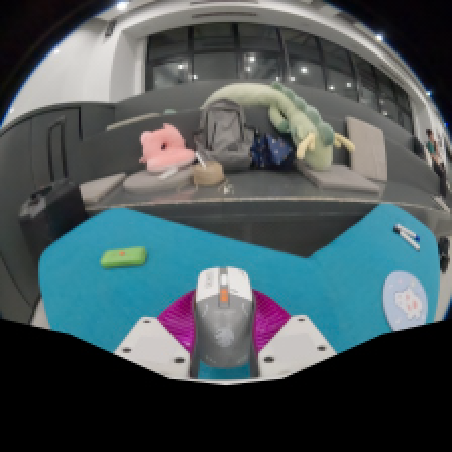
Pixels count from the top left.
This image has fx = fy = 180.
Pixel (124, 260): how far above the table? Roughly 2.0 centimetres.
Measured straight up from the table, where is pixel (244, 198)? Roughly 0.0 centimetres.
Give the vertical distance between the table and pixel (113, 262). Roughly 1.9 centimetres.
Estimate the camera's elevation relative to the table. Roughly 23.5 centimetres.
